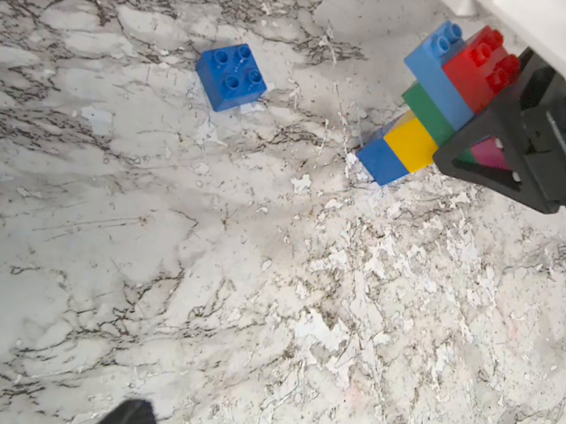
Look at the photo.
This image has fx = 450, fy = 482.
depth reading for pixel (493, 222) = 394 millimeters
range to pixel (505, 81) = 217 millimeters
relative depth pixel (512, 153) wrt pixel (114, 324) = -64 millimeters
